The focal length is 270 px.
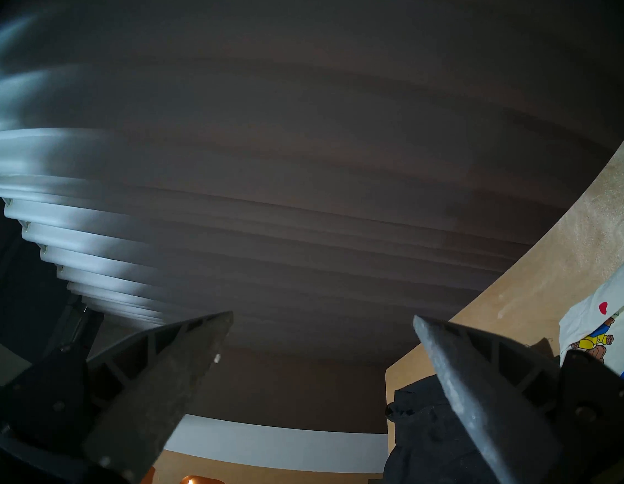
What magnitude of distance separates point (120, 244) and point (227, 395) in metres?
1.492

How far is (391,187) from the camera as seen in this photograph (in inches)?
33.93

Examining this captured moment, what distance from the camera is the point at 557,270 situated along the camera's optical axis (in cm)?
23.8

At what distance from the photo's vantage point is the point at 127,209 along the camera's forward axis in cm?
108.2

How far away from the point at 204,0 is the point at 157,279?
4.646 ft

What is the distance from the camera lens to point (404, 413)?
49.6cm

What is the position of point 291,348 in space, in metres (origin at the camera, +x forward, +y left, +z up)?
(2.099, 0.163, -0.840)

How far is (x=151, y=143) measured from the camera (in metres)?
0.842

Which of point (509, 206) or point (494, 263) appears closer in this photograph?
point (509, 206)

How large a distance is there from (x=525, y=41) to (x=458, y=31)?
0.557ft

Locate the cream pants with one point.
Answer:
[623, 333]

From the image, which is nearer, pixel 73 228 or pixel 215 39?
pixel 215 39

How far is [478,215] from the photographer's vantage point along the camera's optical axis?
2.937 feet

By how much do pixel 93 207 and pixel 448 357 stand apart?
1434 mm

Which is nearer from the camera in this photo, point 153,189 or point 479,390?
point 479,390

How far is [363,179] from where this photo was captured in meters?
0.853

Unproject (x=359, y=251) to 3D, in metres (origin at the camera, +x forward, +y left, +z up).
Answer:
(1.109, -0.197, -0.038)

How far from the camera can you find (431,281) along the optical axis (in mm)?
1200
